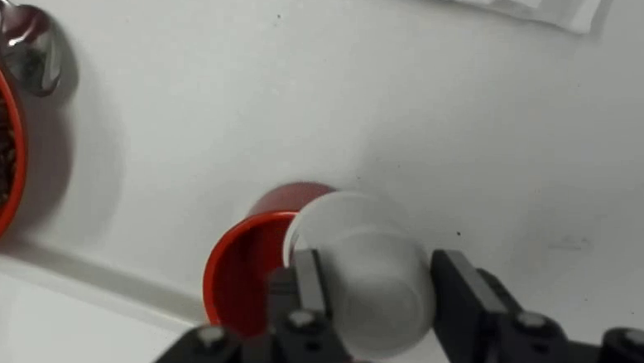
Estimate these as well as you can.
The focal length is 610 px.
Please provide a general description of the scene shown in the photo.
A dark gripper holds a whitish, translucent, cup-like object next to a red container on a white surface. At the left edge, part of an orange-red bowl with brown contents is visible, along with a shiny metal object resembling a spoon. A white item is partly visible at the top right.
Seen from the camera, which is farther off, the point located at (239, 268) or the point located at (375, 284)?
point located at (239, 268)
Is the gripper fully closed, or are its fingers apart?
Its fingers are apart, around an object.
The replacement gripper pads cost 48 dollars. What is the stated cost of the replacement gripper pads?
48 dollars
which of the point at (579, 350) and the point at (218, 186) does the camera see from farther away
point at (218, 186)
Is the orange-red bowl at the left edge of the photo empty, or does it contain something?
It contains something brown.
